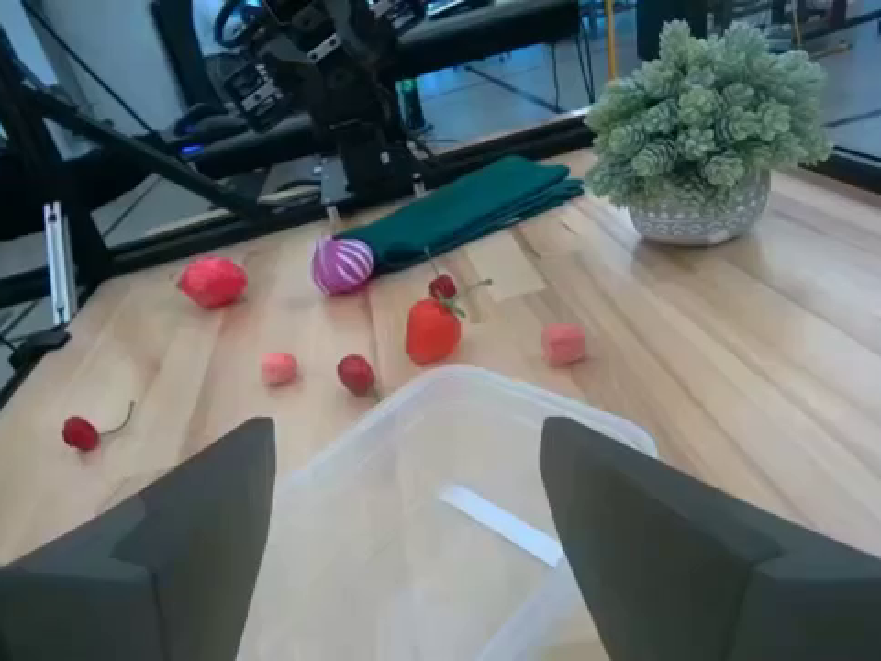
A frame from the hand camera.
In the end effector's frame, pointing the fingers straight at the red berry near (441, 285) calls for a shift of 5.3 cm to the right and 7.7 cm down.
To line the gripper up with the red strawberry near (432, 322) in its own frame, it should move 3.6 cm to the right and 7.6 cm down.
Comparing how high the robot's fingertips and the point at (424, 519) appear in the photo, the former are higher.
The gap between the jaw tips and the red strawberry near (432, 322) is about 29.2 cm.
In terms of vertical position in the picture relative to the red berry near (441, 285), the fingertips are further down.
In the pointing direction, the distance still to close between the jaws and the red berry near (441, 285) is 37.1 cm.
